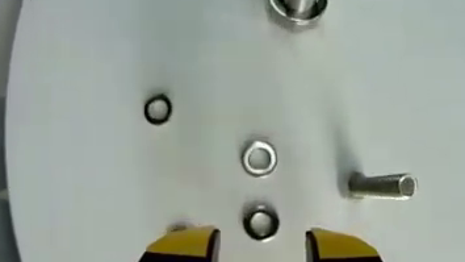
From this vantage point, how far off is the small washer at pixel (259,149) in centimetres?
The small washer at pixel (259,149) sits about 14.9 centimeters away.
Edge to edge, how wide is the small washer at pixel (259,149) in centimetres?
Best guess: 1.8 centimeters.
